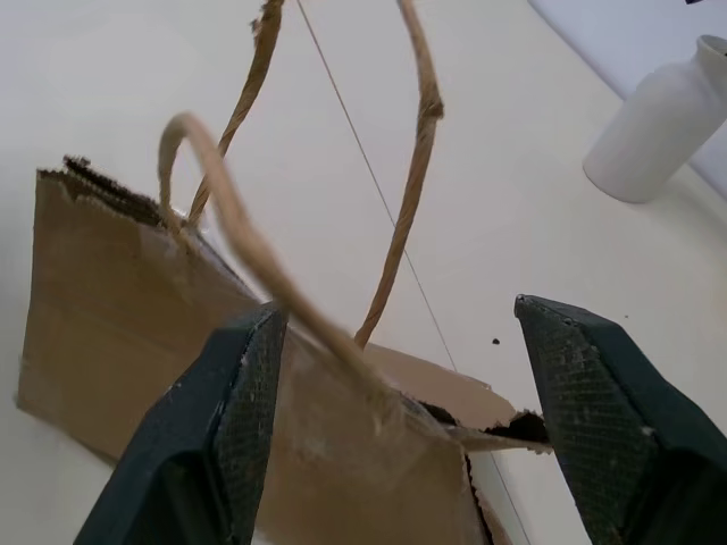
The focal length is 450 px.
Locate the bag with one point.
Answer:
(500, 426)

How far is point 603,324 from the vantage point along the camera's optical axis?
79 millimetres

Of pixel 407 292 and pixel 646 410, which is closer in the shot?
pixel 646 410

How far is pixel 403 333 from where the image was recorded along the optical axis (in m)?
0.301

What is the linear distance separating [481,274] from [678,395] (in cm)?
28.9

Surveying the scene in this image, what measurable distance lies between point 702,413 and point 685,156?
46.7 cm

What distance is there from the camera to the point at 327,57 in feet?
1.600

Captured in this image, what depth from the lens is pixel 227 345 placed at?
0.252 feet

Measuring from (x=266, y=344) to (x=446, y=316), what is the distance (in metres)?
0.245

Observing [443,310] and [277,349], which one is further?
[443,310]

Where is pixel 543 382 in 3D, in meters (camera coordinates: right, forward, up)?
(0.038, 0.093, -0.023)

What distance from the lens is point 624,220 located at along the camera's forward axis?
17.47 inches

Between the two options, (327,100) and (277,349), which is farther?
(327,100)

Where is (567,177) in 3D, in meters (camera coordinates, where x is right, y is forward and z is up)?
(0.218, 0.465, 0.099)

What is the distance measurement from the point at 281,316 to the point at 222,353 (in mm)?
26

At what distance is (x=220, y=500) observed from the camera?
0.063 m

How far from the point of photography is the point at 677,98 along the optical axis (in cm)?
39.1

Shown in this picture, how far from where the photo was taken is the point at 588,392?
0.243ft
